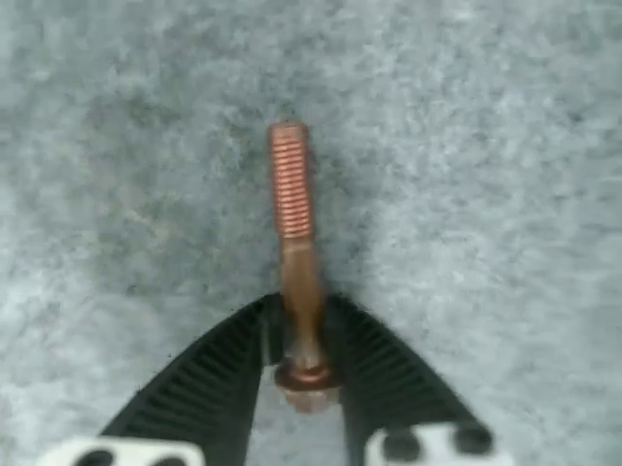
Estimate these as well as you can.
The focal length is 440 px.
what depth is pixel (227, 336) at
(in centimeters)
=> About 11 cm.
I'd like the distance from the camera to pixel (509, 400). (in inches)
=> That's 6 in.
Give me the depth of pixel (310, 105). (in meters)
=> 0.13 m.
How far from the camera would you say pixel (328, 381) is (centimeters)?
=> Maybe 13 cm.
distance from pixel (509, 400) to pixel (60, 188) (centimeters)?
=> Roughly 17 cm in a straight line.
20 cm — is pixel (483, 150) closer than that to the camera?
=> Yes
